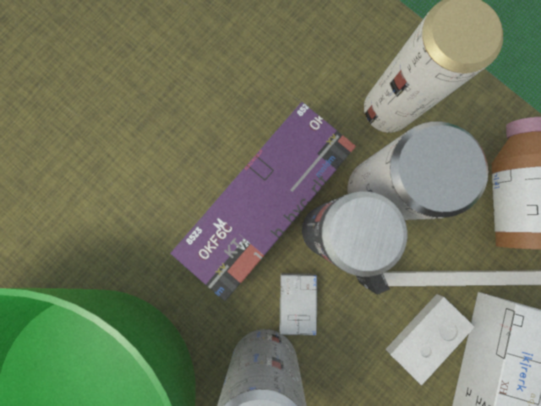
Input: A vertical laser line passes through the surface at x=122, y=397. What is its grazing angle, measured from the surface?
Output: Around 90 deg
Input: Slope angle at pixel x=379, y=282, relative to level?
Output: Around 0 deg
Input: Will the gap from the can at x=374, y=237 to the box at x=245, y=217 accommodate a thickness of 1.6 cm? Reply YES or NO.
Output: NO
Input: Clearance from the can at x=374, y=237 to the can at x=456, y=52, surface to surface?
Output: Around 9.4 cm
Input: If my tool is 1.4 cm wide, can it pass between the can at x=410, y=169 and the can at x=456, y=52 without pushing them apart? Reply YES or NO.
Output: YES
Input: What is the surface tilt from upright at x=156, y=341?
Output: Around 12 deg
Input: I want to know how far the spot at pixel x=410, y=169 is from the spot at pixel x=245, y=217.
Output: Around 13.0 cm
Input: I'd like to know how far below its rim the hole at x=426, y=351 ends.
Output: Around 0.4 cm
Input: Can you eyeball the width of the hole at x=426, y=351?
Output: Around 1.1 cm
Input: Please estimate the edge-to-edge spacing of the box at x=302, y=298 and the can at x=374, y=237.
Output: Around 2.0 cm
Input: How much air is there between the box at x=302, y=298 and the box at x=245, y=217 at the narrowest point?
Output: Around 2.8 cm
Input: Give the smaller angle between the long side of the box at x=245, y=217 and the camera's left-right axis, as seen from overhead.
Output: Around 50 deg
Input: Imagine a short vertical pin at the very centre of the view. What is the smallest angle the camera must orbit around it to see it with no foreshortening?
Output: Around 86 deg
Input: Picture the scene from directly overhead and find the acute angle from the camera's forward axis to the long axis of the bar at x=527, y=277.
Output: Around 89 deg
